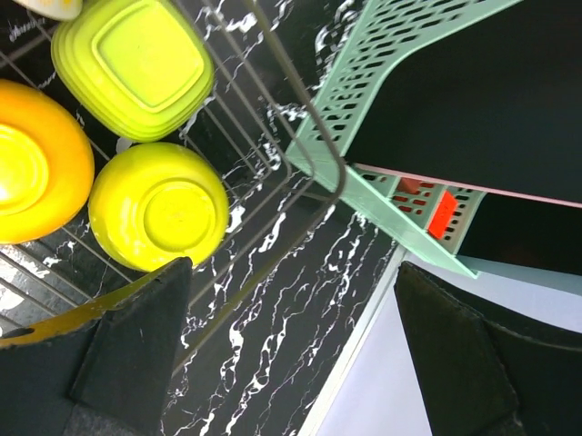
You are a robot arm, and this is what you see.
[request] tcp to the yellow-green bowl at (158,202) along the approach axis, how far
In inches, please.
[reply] 3.8 inches in the pointing direction.
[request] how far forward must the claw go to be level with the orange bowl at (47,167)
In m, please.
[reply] Around 0.078 meters forward.
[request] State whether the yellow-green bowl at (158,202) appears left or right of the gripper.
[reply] The yellow-green bowl at (158,202)? left.
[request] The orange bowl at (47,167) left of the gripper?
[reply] Yes.
